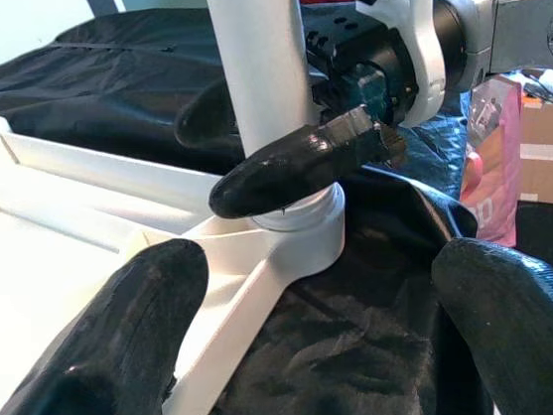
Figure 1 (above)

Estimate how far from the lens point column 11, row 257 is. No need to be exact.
Point column 11, row 257 sits about 261 millimetres away.

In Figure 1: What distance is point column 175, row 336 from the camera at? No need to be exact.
About 83 millimetres from the camera.

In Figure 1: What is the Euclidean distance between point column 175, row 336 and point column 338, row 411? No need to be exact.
Around 108 millimetres, point to point.

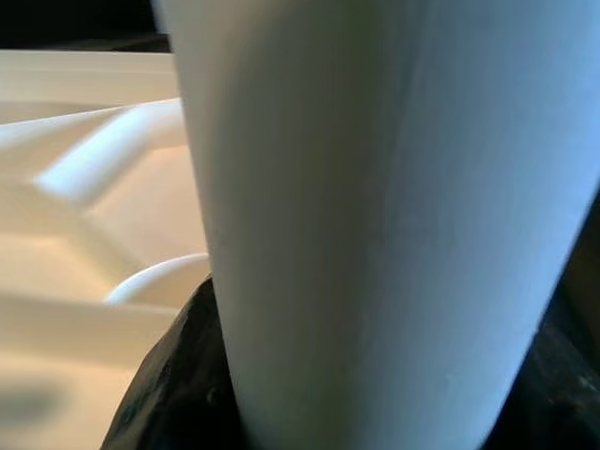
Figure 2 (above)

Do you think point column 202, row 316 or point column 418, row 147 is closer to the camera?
Point column 418, row 147 is closest.

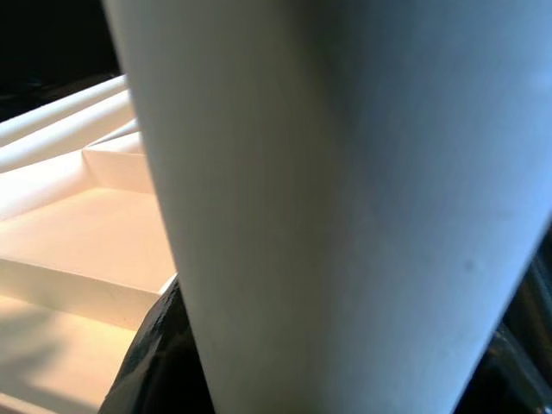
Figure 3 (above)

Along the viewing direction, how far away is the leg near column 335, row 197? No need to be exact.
About 47 millimetres from the camera.

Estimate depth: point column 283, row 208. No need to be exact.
It's about 49 millimetres away.

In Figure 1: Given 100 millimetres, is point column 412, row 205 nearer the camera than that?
no

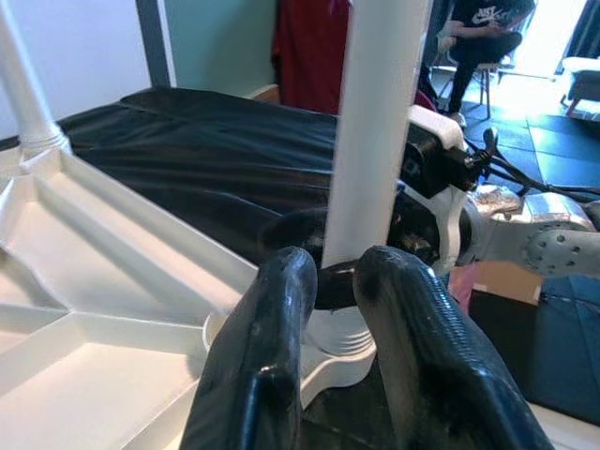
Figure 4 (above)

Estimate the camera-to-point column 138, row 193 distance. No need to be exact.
Approximately 414 millimetres.

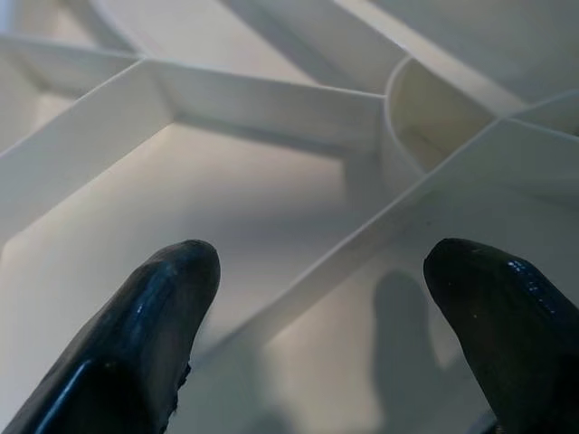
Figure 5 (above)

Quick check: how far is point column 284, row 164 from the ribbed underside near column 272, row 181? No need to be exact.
Around 10 millimetres, point to point.

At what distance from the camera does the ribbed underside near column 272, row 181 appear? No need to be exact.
I'd say 150 millimetres.

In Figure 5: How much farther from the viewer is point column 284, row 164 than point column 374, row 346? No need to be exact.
Something like 42 millimetres.

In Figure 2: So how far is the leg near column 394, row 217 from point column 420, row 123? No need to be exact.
About 10 millimetres.

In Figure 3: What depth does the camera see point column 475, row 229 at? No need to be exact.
Its depth is about 52 millimetres.

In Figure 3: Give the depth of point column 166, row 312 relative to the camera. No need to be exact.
Looks like 64 millimetres.

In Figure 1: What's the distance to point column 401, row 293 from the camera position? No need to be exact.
About 194 millimetres.

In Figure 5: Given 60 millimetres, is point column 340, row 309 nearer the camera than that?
no

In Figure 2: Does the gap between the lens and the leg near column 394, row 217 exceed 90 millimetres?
no

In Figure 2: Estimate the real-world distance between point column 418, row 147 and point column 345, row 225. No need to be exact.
Around 11 millimetres, point to point.

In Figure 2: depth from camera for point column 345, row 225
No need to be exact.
Its depth is about 46 millimetres.

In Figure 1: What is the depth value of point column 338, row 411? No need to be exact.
Maybe 162 millimetres.

